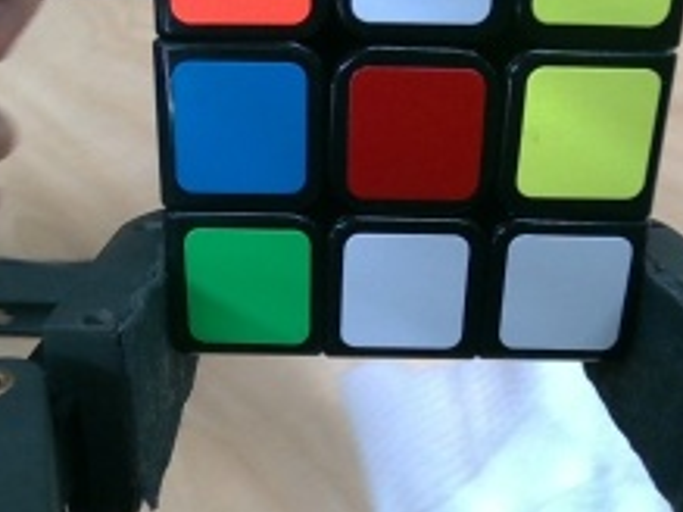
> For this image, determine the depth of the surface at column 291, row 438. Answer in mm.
229 millimetres
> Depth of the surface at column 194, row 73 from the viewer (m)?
0.074 metres
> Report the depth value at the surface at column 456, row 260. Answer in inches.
3.2 inches
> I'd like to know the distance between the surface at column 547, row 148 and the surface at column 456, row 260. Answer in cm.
1.7 centimetres
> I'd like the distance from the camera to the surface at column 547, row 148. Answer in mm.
77 millimetres
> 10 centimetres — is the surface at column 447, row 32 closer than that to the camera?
Yes
